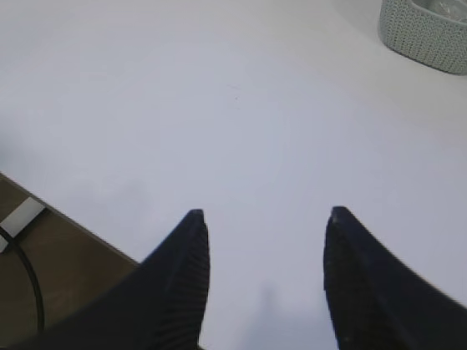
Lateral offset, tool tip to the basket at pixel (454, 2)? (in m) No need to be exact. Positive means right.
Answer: +0.22
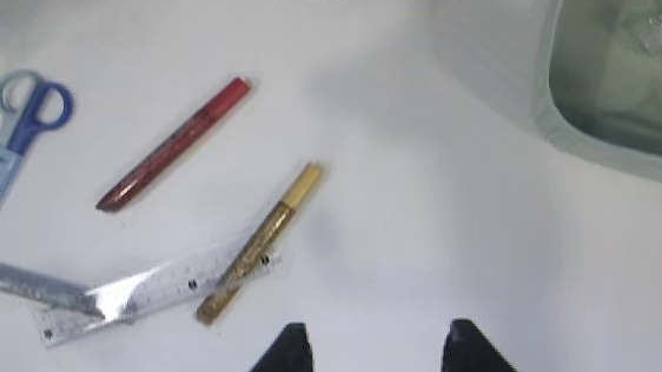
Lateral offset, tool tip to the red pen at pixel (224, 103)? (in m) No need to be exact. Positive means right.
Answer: -0.09
